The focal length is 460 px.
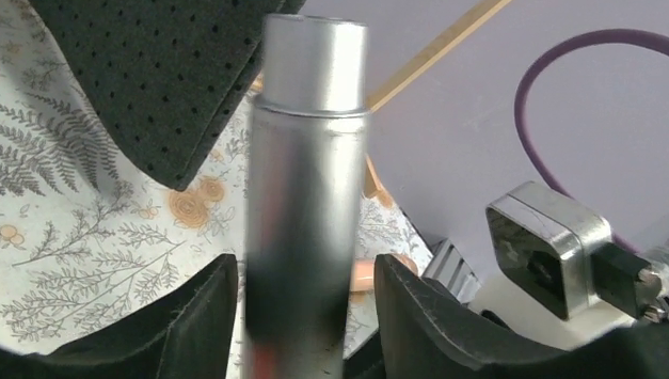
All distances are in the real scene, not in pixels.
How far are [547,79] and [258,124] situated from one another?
2.126 ft

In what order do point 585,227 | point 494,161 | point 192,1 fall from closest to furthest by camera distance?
point 585,227, point 192,1, point 494,161

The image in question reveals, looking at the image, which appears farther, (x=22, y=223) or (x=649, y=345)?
(x=22, y=223)

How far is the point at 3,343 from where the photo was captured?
263 millimetres

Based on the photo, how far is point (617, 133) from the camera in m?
0.65

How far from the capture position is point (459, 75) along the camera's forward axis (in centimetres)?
70.8

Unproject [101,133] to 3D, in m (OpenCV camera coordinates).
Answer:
(-0.207, -0.049, 0.399)

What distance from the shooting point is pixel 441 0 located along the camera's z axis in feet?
2.29

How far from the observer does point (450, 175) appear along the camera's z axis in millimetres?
765

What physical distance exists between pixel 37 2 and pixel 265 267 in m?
0.38

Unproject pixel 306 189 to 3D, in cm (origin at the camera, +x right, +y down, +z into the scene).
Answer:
(-0.7, 0.0, 11.7)

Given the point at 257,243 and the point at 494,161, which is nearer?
the point at 257,243

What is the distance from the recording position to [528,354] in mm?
70

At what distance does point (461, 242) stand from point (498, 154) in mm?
169

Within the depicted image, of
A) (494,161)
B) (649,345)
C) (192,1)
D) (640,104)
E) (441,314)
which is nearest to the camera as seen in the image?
(649,345)

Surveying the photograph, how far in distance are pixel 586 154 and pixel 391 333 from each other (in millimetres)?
665

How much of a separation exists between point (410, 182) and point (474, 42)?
0.24m

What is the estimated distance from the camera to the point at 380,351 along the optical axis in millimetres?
201

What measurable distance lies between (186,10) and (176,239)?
19.5 centimetres

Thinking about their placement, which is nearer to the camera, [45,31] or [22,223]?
[22,223]

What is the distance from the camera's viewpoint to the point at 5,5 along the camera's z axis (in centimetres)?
39.8

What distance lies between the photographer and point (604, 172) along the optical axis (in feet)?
2.20

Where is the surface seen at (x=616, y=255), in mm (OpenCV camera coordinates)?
(96, 23, 158)
